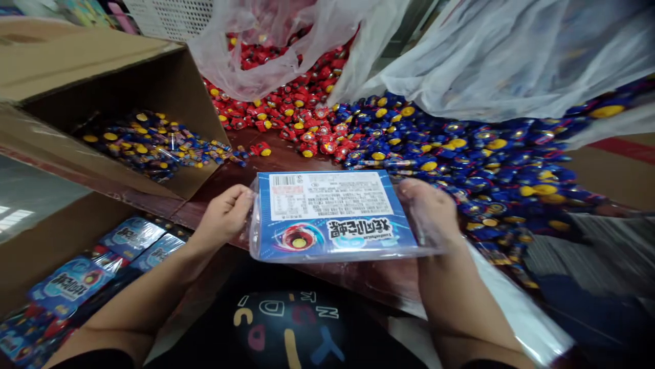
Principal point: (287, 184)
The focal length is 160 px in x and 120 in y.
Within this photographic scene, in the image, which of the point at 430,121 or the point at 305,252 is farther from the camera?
the point at 430,121

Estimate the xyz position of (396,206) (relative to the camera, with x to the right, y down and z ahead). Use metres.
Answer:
(0.156, 0.041, 0.229)

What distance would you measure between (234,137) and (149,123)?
0.867ft

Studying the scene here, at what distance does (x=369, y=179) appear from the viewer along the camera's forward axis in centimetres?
24.4

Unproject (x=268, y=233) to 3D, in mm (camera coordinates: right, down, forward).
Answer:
(-23, 80, 199)

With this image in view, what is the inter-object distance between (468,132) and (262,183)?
2.717ft

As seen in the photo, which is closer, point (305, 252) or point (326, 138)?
point (305, 252)

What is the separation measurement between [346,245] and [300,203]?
0.09 meters

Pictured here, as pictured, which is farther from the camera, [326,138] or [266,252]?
[326,138]

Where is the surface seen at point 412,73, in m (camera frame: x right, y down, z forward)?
(0.400, -0.467, 0.511)

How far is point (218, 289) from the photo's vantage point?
0.42 meters

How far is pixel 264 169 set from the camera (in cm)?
55.7

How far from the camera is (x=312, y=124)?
62.4cm

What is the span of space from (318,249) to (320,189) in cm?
10.0

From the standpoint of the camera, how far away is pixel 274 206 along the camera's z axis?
213 millimetres

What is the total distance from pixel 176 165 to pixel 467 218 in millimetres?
954

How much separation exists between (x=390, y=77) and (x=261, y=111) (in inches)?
17.81

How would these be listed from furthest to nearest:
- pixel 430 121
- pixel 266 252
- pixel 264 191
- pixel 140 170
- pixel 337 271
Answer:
pixel 430 121 > pixel 140 170 > pixel 337 271 > pixel 264 191 > pixel 266 252

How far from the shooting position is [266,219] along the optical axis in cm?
20.5

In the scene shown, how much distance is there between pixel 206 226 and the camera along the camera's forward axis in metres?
0.21

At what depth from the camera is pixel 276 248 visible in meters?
0.19

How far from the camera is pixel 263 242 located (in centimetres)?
19.5

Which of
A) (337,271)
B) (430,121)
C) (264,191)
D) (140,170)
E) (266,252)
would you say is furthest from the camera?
(430,121)
